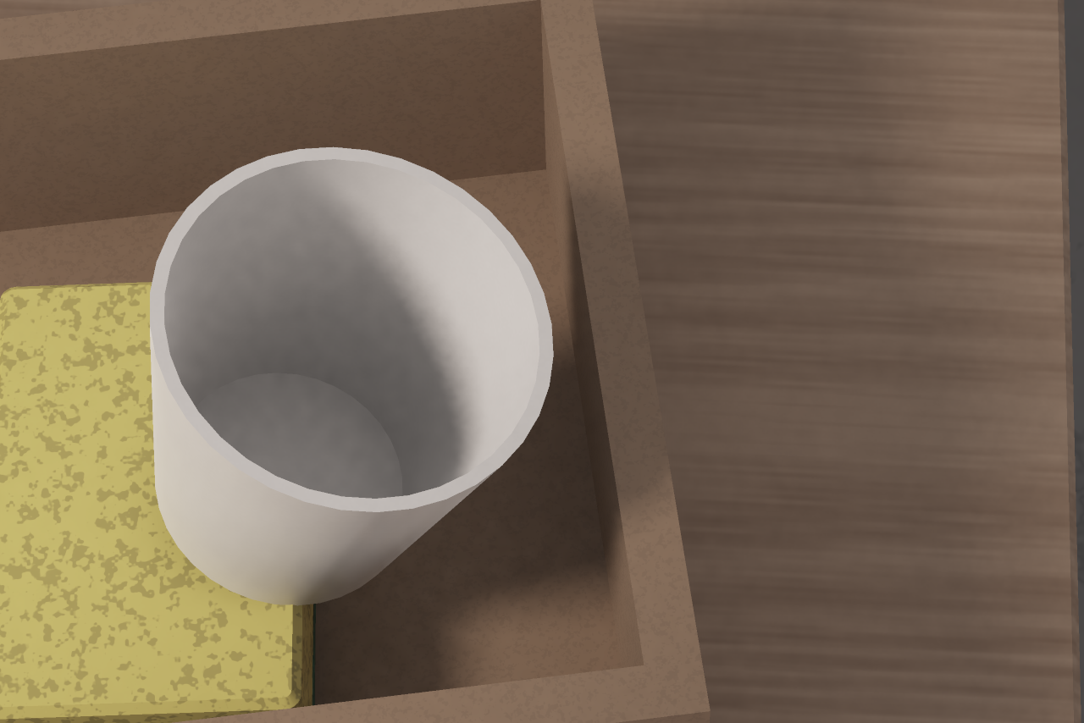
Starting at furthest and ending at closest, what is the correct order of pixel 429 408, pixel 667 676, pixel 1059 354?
pixel 1059 354 → pixel 429 408 → pixel 667 676

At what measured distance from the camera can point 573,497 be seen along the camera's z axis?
740 mm

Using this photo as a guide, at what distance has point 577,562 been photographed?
731mm

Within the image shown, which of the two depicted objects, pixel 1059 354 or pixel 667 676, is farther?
pixel 1059 354

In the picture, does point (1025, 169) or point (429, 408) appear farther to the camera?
point (1025, 169)

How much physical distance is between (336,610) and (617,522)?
90 millimetres

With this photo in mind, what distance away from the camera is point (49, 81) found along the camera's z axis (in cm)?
73.1

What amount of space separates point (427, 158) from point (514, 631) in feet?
0.43

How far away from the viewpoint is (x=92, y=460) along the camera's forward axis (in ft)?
2.31

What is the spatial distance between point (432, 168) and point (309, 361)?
0.10m

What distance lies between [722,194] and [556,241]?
1.81 inches

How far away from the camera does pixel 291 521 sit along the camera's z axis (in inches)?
24.57

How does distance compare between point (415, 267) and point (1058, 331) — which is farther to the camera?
point (1058, 331)

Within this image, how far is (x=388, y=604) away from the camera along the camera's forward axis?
0.73 metres

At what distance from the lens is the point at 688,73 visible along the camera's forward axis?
808 millimetres

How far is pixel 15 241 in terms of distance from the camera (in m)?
0.78

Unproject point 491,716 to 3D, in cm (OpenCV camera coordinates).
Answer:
(-1.0, 7.4, 63.3)

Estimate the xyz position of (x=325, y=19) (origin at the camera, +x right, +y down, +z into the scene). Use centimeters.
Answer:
(-5.1, -8.2, 72.6)

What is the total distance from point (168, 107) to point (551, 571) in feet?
0.48

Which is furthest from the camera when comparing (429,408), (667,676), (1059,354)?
(1059,354)

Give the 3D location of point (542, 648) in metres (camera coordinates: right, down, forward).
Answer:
(0.000, 0.068, 0.720)

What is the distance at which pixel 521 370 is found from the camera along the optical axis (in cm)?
64.8

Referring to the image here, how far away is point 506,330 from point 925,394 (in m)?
0.14
